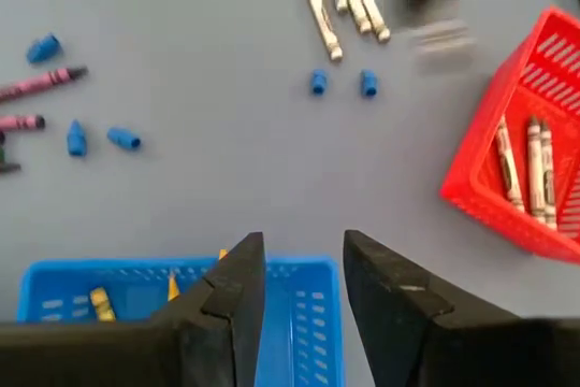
Q: To centre the red basket @ (553, 81) in the photo, should the red basket @ (553, 81) be slid right or left, as seen from the camera?
Options: left | right
A: left
Q: If the camera pans right, does the red basket @ (553, 81) leave the frame later or earlier than whatever is at the centre right now?
Options: later | earlier
A: later
